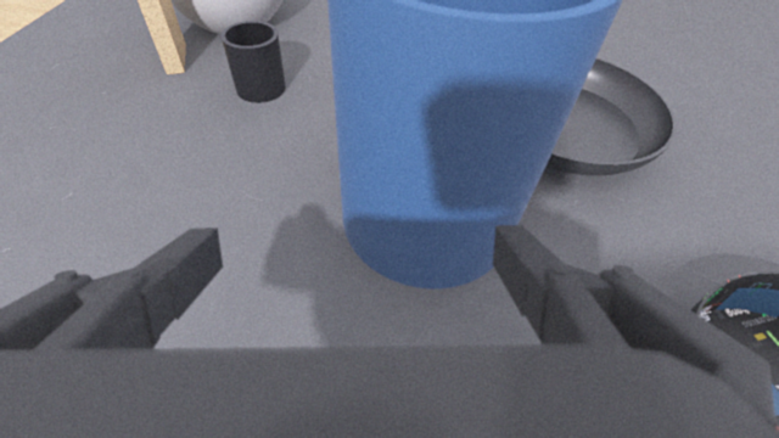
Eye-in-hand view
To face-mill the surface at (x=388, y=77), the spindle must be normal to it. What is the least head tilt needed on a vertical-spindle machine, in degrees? 90
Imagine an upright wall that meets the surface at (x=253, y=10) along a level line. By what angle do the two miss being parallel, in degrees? 21
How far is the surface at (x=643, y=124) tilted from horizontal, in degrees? 44
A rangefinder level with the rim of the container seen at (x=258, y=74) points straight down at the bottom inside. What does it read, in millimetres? 38
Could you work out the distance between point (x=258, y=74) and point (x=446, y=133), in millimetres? 193
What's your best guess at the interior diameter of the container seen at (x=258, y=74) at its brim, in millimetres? 31
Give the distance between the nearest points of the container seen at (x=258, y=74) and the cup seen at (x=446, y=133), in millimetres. 97
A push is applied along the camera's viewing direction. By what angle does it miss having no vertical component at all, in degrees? 51
